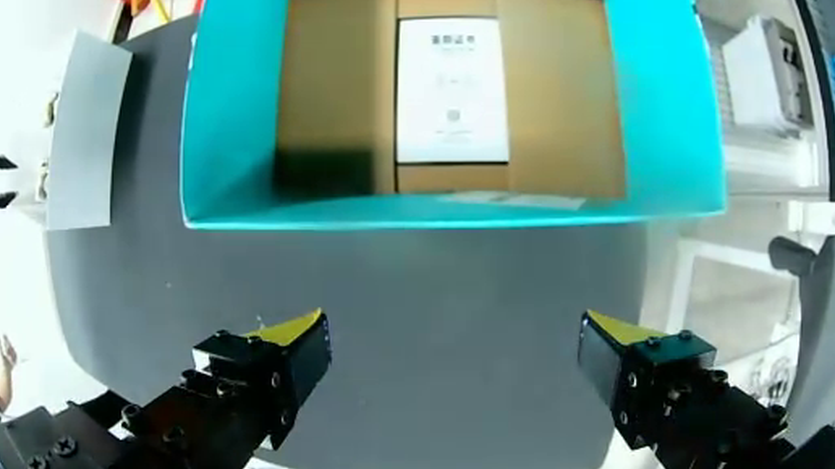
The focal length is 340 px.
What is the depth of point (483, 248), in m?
0.35
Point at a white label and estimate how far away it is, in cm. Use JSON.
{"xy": [452, 91], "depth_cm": 34.4}
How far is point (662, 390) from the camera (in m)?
0.06
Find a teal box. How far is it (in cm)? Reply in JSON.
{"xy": [230, 60], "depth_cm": 23.7}
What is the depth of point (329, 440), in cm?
34.9
